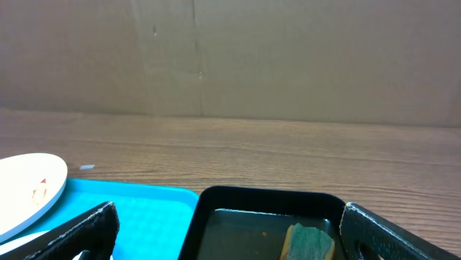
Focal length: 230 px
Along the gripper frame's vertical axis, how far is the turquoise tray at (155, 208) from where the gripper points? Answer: down: 18.2 centimetres
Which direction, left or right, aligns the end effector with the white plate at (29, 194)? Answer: left
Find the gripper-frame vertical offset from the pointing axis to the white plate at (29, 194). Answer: down: 17.4 centimetres
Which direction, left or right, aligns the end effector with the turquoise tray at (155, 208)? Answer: left
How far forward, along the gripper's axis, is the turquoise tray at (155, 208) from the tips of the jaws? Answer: 19.6 centimetres
